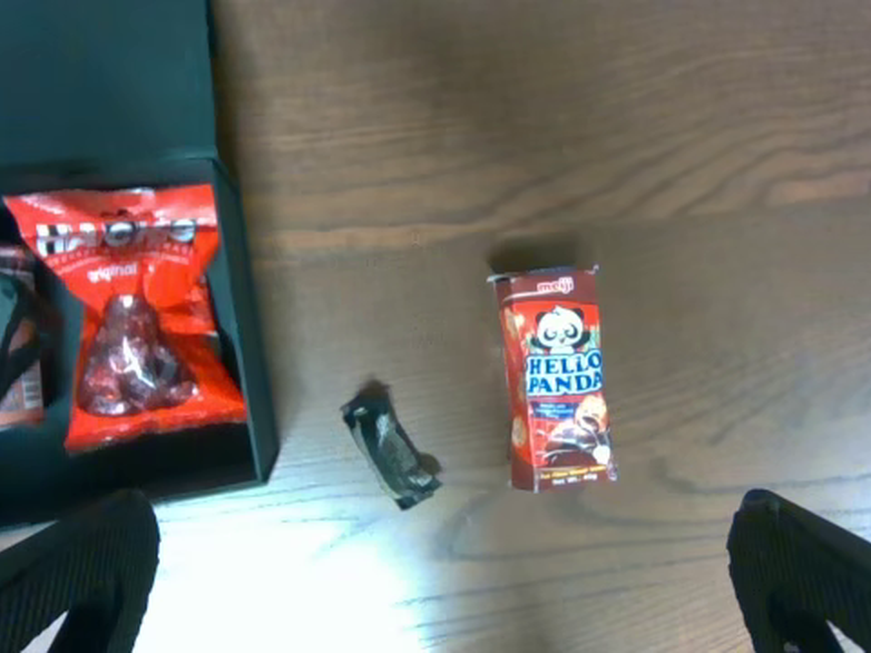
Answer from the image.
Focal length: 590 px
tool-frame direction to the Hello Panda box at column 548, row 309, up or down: down
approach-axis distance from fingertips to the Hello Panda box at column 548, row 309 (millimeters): 275
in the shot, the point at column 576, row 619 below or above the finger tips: below
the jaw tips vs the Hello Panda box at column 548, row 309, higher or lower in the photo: lower
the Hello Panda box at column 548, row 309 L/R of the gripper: right
